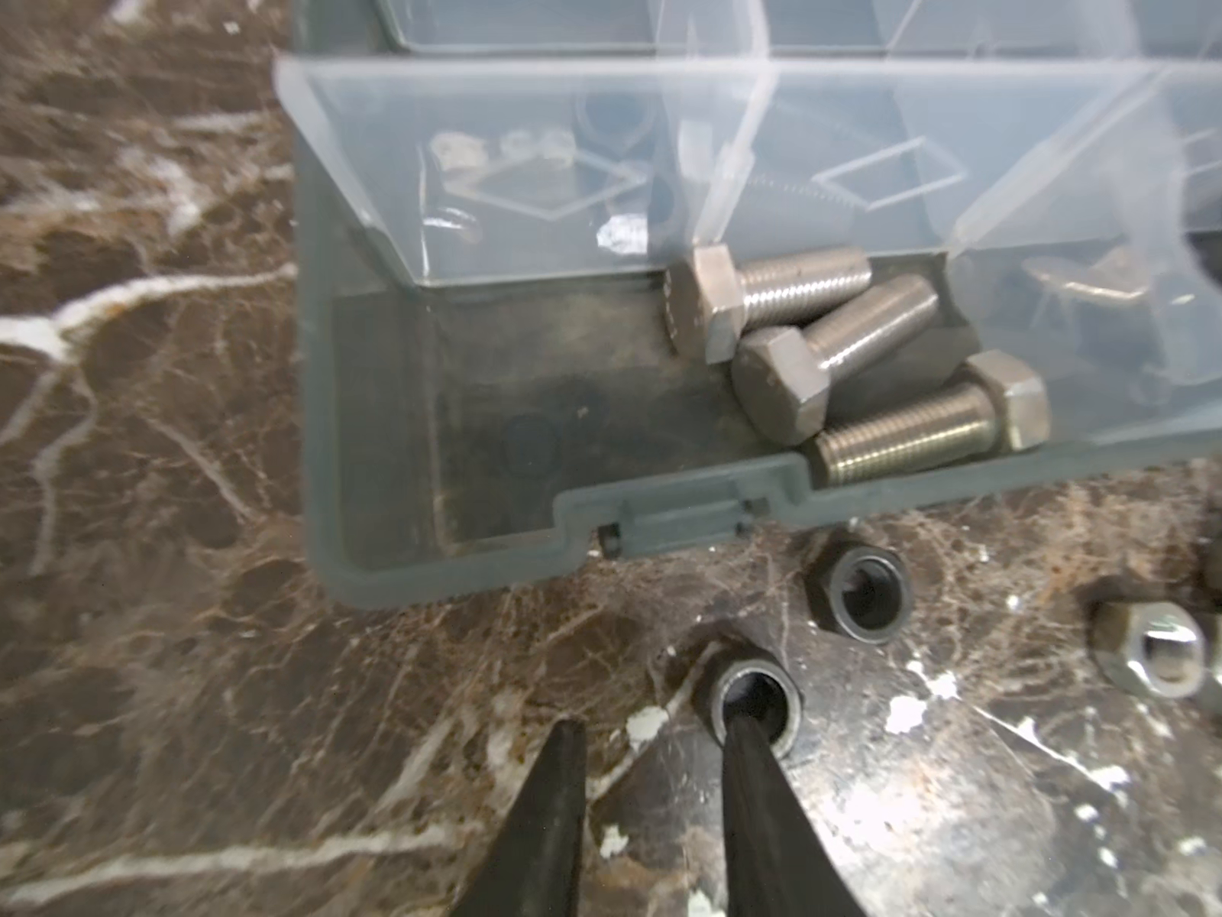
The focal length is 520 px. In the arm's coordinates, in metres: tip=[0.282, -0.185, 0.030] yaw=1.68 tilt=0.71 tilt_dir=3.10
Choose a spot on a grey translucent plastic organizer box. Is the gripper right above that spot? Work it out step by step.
Grey translucent plastic organizer box: pixel (314, 358)
Going straight down, the gripper lands at: (636, 721)
Error right in the picture: about -0.054 m
Error up in the picture: about 0.059 m
Picture right, in the arm's axes = (cos(yaw), sin(yaw)) = (cos(1.68), sin(1.68)) = (-0.109, 0.994)
Picture up, in the arm's axes = (-sin(yaw), cos(yaw)) = (-0.994, -0.109)
Move = error right * picture right + error up * picture up = -0.054 * (-0.109, 0.994) + 0.059 * (-0.994, -0.109) = (-0.053, -0.060) m
New position = tip + move = (0.282, -0.185) + (-0.053, -0.060) = (0.229, -0.245) m
Length of the move = sqrt((-0.053)^2 + (-0.060)^2) = 0.080 m
Lined up (within 0.02 m)? 0.080 >= 0.02, so no
